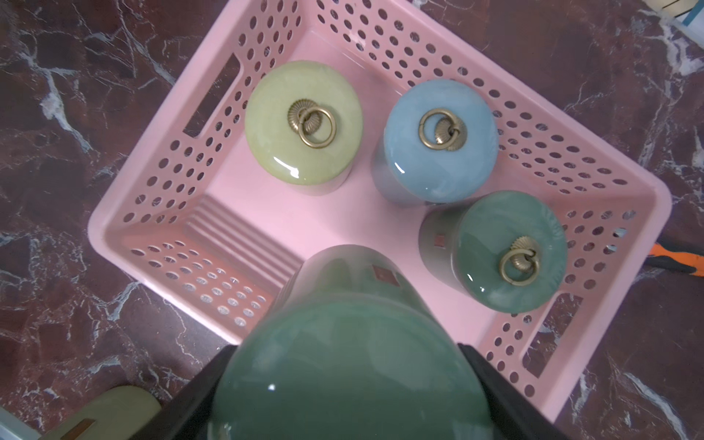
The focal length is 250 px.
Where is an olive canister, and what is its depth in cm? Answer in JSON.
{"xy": [304, 109], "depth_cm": 15.5}
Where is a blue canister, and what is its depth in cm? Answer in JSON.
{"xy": [436, 154], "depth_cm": 16.1}
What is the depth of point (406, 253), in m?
0.254
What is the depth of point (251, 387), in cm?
6.6
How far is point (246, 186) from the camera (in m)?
0.250
